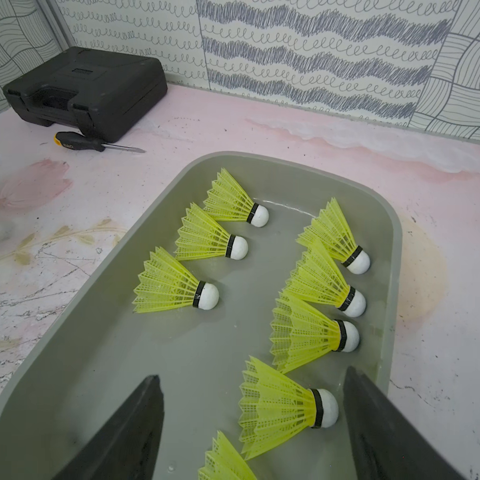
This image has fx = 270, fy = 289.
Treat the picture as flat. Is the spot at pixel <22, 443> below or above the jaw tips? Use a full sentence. The spot at pixel <22, 443> appears below the jaw tips in the picture.
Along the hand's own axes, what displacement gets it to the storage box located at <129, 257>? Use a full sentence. In gripper coordinates, the offset from the fingertips to the storage box located at <129, 257> is 129mm to the left, 56mm down and 175mm forward.
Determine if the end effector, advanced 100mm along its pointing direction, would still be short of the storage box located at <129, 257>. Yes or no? yes
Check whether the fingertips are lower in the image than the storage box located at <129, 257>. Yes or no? Yes.
